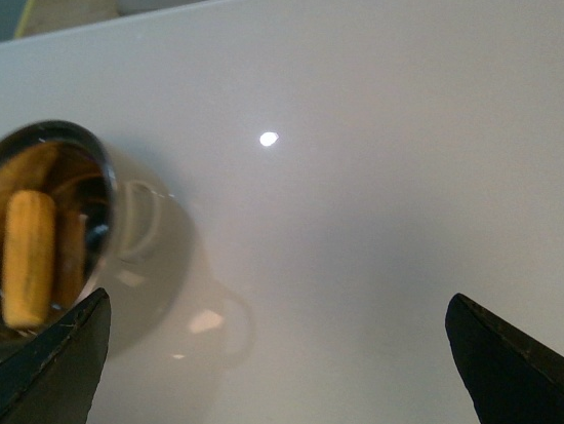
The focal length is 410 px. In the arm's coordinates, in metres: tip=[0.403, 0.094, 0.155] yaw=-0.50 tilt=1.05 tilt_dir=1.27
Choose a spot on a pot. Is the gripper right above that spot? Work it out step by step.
Pot: at (136, 221)
Going straight down, the gripper lands at: (360, 399)
Gap right in the picture ≈ -0.168 m
Gap up in the picture ≈ 0.137 m
Picture right, in the arm's axes = (cos(yaw), sin(yaw)) = (cos(-0.50), sin(-0.50)) = (0.878, -0.479)
Picture up, in the arm's axes = (-sin(yaw), cos(yaw)) = (0.479, 0.878)
Move = gap right × picture right + gap up × picture up = -0.168 × (0.878, -0.479) + 0.137 × (0.479, 0.878) = (-0.082, 0.201) m
Goal = tip + move = (0.403, 0.094) + (-0.082, 0.201) = (0.321, 0.295) m
Distance to move = √((-0.082)² + 0.201²) = 0.217 m
Lined up (within 0.02 m)? 0.217 ≥ 0.02, so no
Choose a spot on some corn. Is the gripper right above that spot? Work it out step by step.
Corn: at (27, 256)
Going straight down, the gripper lands at: (360, 399)
Gap right in the picture ≈ -0.319 m
Gap up in the picture ≈ 0.133 m
Picture right, in the arm's axes = (cos(yaw), sin(yaw)) = (cos(-0.50), sin(-0.50)) = (0.878, -0.479)
Picture up, in the arm's axes = (-sin(yaw), cos(yaw)) = (0.479, 0.878)
Move = gap right × picture right + gap up × picture up = -0.319 × (0.878, -0.479) + 0.133 × (0.479, 0.878) = (-0.216, 0.270) m
Goal = tip + move = (0.403, 0.094) + (-0.216, 0.270) = (0.187, 0.364) m
Distance to move = √((-0.216)² + 0.270²) = 0.346 m
Lined up (within 0.02 m)? 0.346 ≥ 0.02, so no
